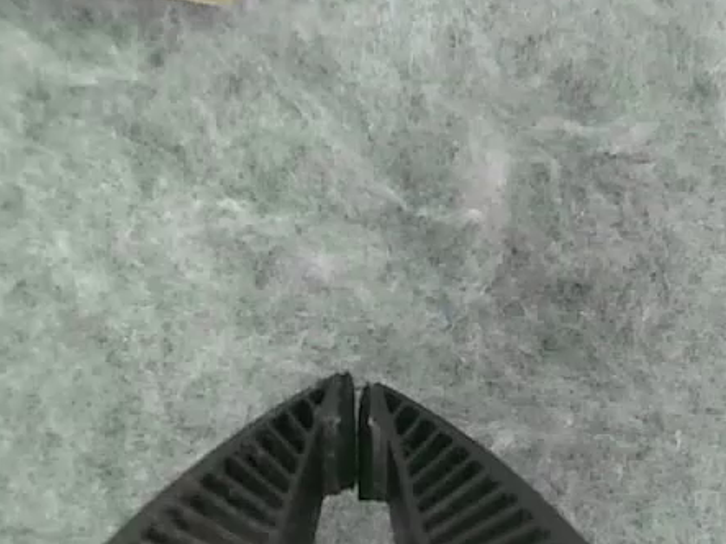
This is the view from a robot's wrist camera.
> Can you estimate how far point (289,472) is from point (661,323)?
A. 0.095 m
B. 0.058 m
A
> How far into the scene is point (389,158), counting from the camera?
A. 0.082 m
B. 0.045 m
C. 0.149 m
C
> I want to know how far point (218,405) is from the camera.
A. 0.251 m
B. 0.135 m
B
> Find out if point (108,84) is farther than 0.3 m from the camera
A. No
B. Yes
A
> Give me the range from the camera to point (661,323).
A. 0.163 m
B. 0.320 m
A
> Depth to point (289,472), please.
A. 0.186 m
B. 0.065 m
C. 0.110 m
C
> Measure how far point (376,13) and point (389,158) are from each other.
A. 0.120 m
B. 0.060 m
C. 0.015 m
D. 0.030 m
D
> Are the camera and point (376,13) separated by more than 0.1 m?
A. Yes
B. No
A
